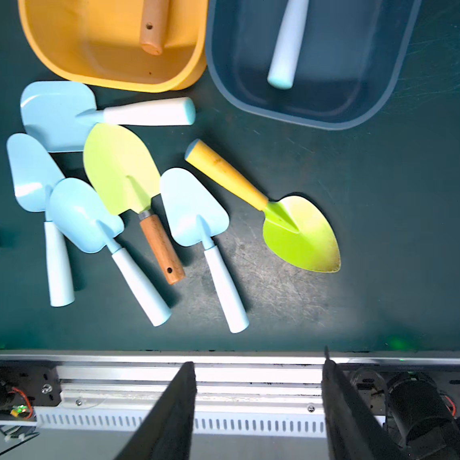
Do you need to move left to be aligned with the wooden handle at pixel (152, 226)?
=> Yes.
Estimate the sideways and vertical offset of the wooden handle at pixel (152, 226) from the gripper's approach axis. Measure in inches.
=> 4.9 inches left, then 2.1 inches down.
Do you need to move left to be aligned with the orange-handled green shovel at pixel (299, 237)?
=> No.
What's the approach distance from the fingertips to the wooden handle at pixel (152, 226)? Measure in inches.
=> About 8.8 inches.
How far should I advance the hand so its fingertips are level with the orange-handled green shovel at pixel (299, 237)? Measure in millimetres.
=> About 227 millimetres.
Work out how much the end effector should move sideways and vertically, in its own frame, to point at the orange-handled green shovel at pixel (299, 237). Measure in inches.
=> 2.0 inches right, then 2.6 inches down.
